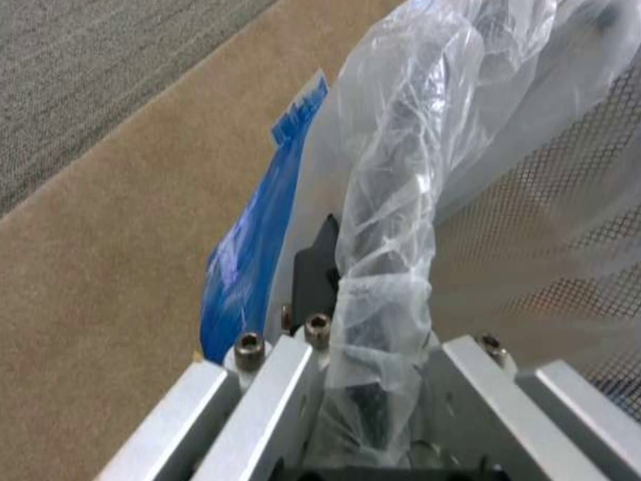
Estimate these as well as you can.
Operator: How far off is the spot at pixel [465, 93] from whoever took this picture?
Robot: About 4 in
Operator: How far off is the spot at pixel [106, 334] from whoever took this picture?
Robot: About 16 in
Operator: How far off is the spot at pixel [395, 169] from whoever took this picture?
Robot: About 4 in
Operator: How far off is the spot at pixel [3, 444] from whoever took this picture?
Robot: About 13 in
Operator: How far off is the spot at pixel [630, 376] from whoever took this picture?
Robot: About 7 in
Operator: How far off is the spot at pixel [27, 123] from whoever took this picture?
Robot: About 18 in
